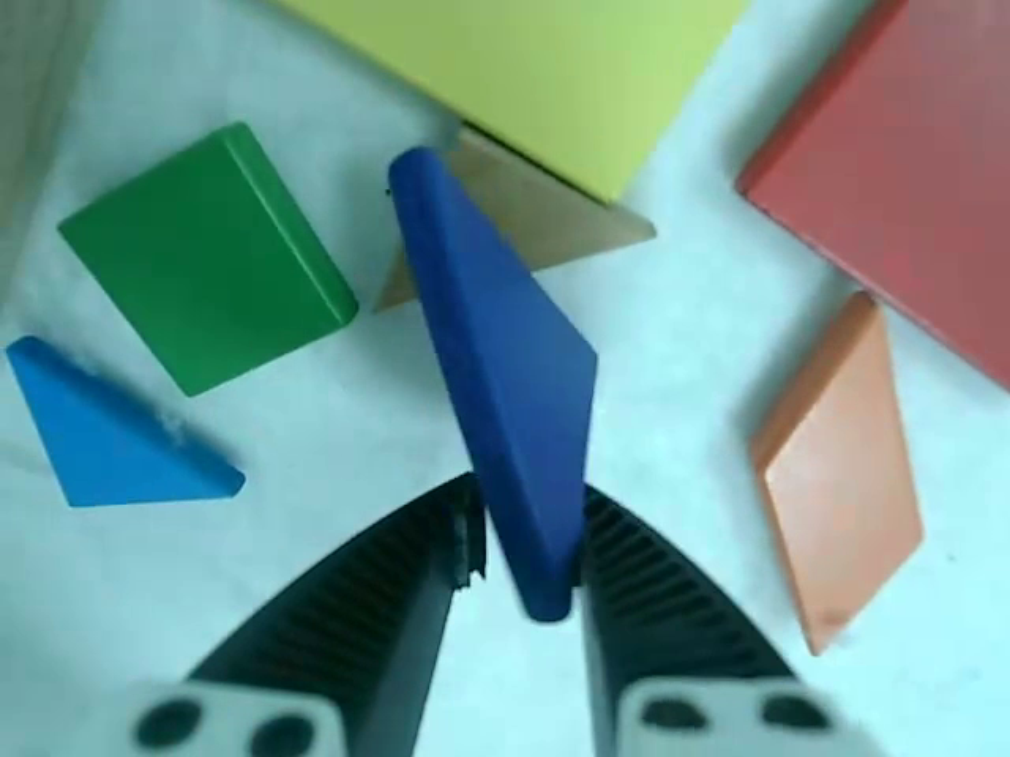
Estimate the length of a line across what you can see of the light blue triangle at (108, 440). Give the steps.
True span ≈ 2.5 cm
Opposite edges: (68, 500), (138, 397)
Span in pixels = √((138 - 68)² + (500 - 397)²) = 125 px
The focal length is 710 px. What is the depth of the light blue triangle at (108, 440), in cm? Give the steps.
Depth = focal length × true span / span in pixels = 710 × 2.5 / 125 = 14.2 cm
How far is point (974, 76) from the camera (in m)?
0.10
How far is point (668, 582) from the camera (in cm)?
9.6
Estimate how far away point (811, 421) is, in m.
0.12
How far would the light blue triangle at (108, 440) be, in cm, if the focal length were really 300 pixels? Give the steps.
Depth = focal length × true span / span in pixels = 300 × 2.5 / 125 = 6.0 cm
